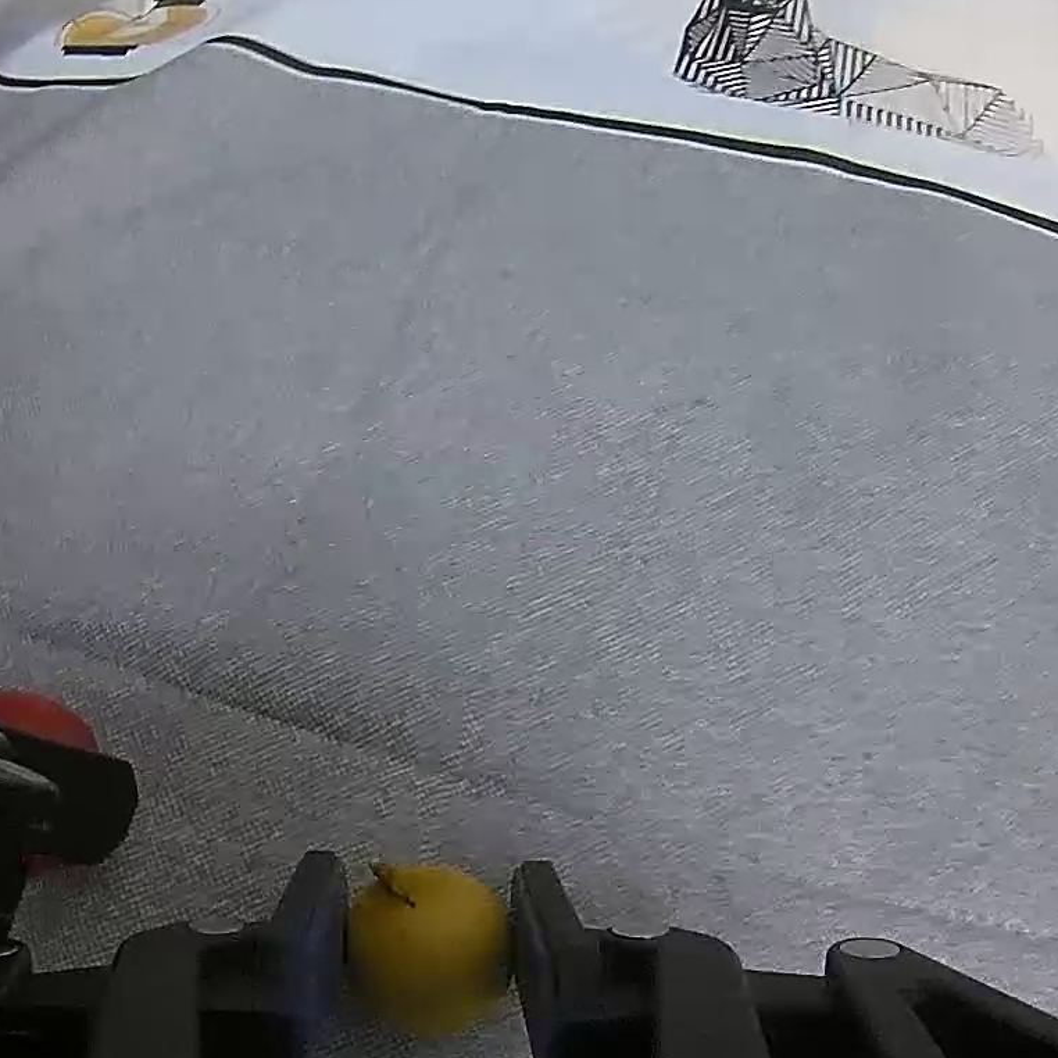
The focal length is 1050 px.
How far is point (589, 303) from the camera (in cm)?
24.3
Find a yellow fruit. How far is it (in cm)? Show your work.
Position in the image: (428, 933)
Edges: (428, 865), (428, 1036)
Apparent span = 1036 - 865 = 171 px
True span ~ 2.3 cm
Distance = focal length * true span / apparent span = 1050 * 2.3 / 171 = 14.1 cm
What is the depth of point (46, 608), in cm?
21.1
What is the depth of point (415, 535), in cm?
21.4
